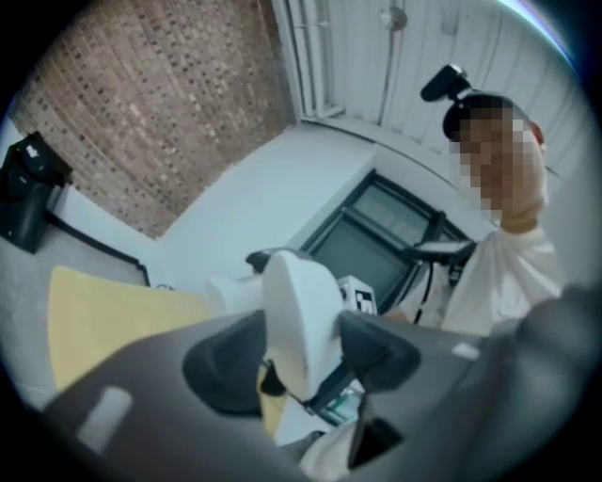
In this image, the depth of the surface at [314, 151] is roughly 1.34 m.
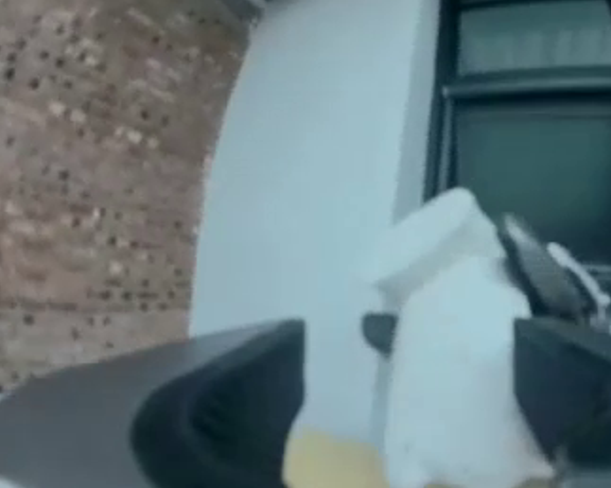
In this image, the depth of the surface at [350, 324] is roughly 0.96 m.
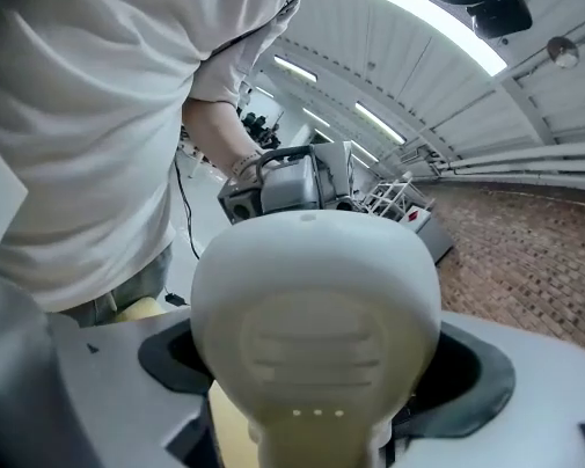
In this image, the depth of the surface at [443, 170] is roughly 2.46 m.
